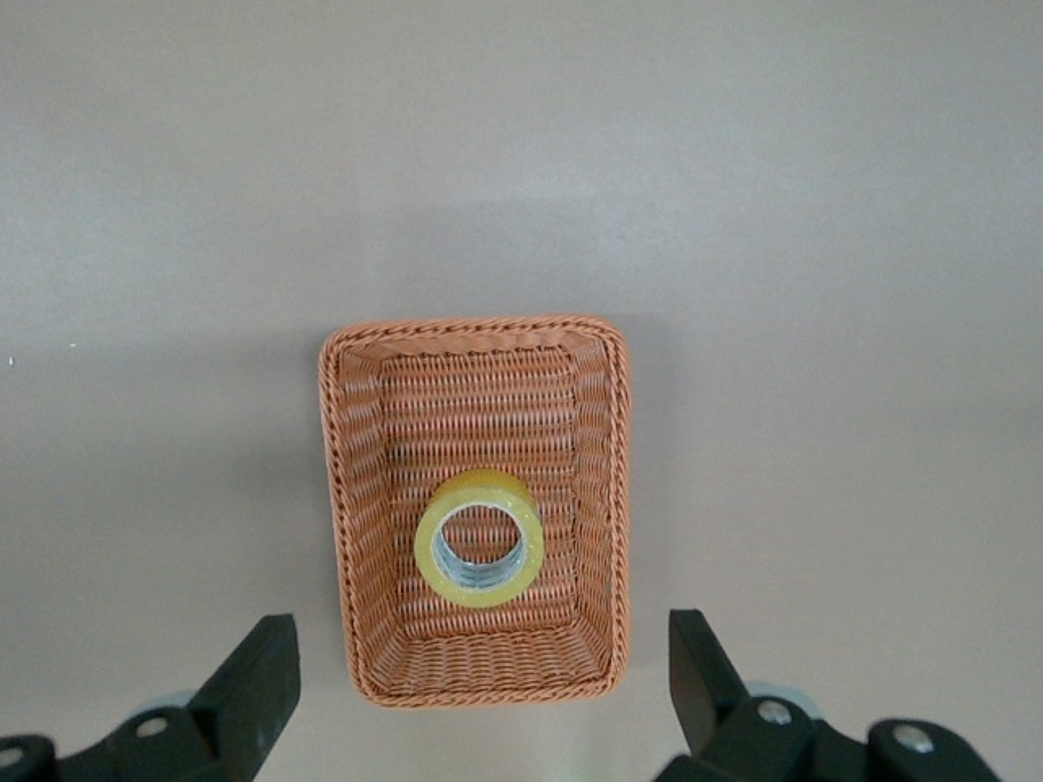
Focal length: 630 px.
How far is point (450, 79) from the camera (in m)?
0.503
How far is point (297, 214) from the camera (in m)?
0.521
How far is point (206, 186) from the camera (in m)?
0.515
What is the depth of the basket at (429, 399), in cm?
55.7
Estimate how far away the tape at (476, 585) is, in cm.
55.6
